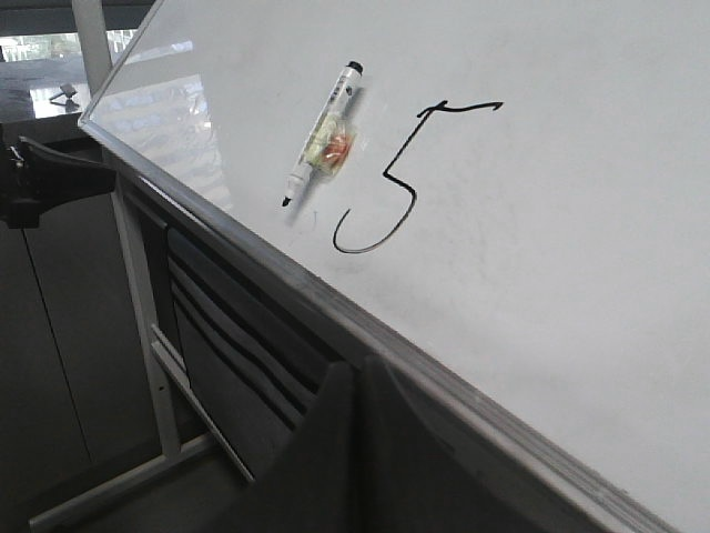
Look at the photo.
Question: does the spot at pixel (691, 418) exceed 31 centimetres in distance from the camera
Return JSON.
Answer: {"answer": false}

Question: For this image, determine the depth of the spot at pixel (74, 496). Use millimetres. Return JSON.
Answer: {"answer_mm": 1191}

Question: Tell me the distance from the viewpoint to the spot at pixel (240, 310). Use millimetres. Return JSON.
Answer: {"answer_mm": 593}

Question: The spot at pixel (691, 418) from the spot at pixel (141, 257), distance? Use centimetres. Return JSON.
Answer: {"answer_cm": 93.8}

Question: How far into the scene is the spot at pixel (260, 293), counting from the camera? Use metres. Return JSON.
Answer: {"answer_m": 0.539}

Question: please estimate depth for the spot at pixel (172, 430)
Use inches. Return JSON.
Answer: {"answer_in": 47.7}

